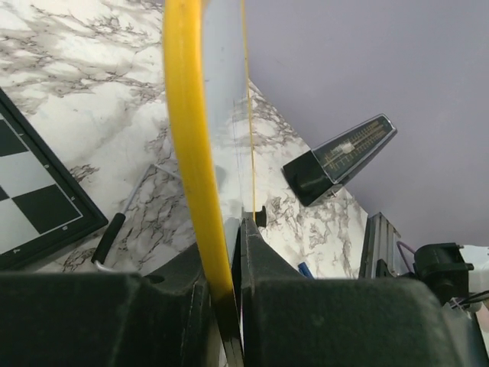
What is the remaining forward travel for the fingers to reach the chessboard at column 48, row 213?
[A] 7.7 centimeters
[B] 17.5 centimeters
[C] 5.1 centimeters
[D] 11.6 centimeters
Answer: C
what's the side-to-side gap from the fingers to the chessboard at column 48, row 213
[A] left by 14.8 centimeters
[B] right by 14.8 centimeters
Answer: A
